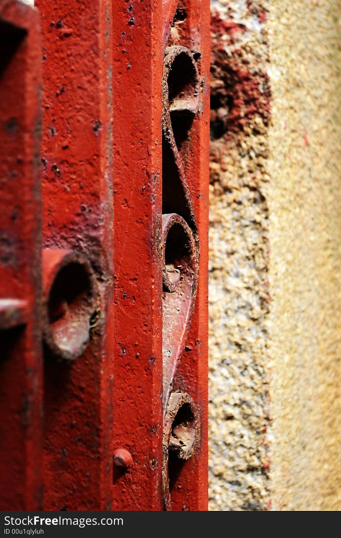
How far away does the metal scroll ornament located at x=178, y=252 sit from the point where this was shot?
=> about 36.2 centimeters
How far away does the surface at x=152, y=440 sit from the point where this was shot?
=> about 31.9 centimeters
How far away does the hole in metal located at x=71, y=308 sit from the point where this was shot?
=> about 27.5 centimeters
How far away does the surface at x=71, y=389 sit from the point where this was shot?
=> about 28.0 centimeters
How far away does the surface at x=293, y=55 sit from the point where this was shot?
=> about 41.8 centimeters
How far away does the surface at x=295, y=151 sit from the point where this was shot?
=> about 42.3 centimeters
